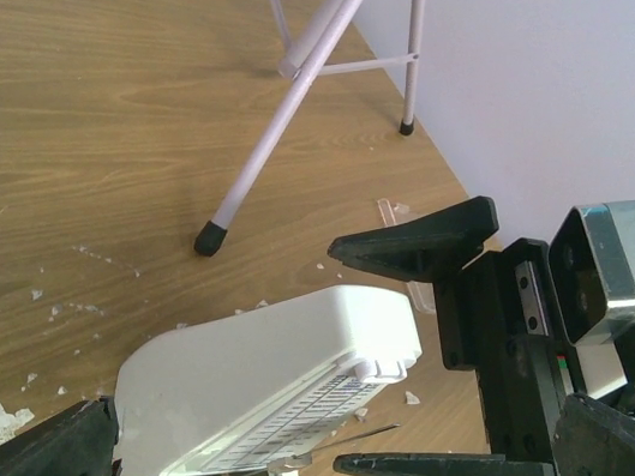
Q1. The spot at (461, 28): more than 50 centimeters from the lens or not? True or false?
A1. true

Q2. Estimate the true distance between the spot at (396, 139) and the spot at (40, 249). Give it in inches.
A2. Estimated: 18.8 inches.

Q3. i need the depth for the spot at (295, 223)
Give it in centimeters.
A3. About 45.8 centimeters from the camera.

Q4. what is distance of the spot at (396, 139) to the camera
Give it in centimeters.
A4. About 66.0 centimeters.

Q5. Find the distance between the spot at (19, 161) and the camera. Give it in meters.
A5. Estimated at 0.333 meters.

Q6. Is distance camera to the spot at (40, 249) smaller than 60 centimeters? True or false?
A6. true

